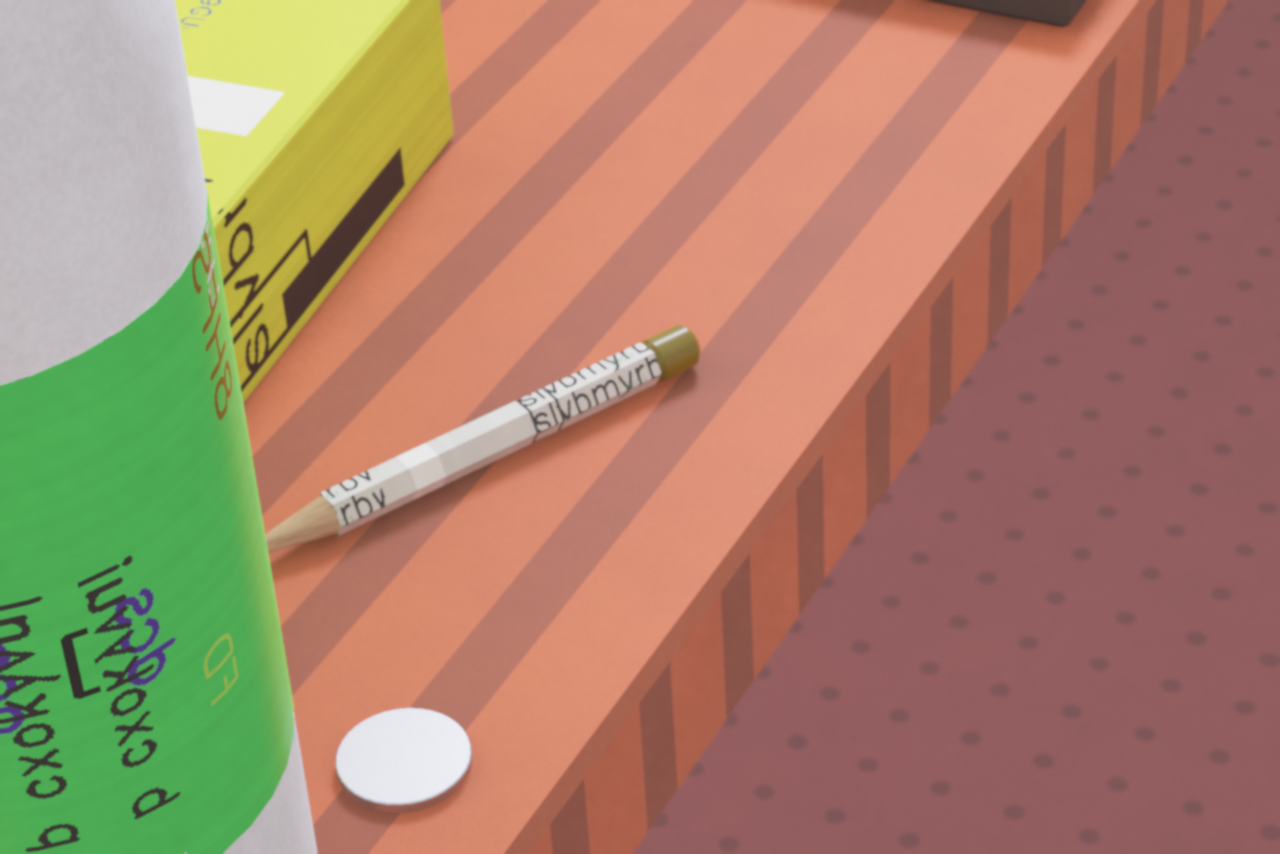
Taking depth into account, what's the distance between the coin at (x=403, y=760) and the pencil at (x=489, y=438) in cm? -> 6.7 cm.
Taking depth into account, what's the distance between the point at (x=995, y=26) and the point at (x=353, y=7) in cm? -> 12.8 cm.
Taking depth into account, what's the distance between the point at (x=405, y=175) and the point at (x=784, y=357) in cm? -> 8.3 cm.
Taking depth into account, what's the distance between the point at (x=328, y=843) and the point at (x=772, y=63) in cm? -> 20.8 cm.
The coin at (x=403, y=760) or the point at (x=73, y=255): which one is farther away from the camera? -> The coin at (x=403, y=760).
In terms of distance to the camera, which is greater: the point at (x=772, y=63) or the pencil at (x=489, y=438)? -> The point at (x=772, y=63).
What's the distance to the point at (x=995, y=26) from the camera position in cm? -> 55.6 cm.
